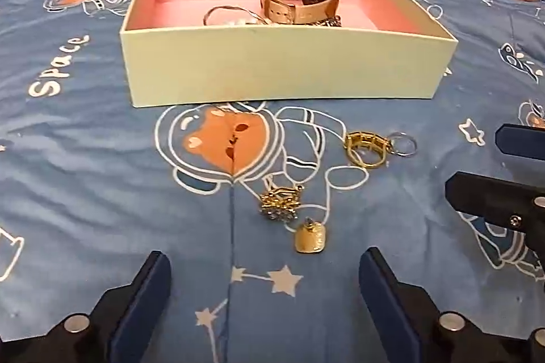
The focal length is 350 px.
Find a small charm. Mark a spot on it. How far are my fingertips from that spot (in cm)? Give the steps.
Where the fingertips would meet: pixel (265, 253), depth ≈ 13.1 cm
Small charm: pixel (280, 204), depth ≈ 14.8 cm
Ahead = object depth − fingertip depth = 14.8 − 13.1 = 1.7 cm
Right of the fingertips ≈ 0.6 cm
Down from the fingertips ≈ -1.7 cm
Total distance = √(ahead² + right² + down²) = √(1.7² + 0.6² + (-1.7)²) = 2.5 cm
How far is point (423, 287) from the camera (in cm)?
12.8
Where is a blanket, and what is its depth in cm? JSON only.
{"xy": [41, 178], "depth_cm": 14.3}
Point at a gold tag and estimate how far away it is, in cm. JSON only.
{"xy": [311, 238], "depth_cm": 14.1}
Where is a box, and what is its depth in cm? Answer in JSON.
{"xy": [285, 71], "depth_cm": 18.8}
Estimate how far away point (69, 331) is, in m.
0.067
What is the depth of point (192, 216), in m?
0.144
